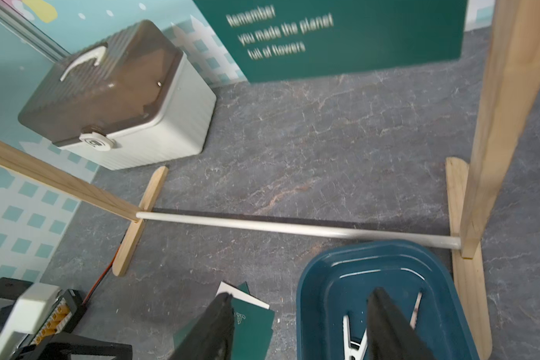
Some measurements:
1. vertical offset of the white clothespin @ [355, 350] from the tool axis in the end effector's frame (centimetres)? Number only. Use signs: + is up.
-22.8
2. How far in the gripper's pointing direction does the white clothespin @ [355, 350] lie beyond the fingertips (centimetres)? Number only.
12.0
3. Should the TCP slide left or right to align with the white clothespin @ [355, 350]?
right
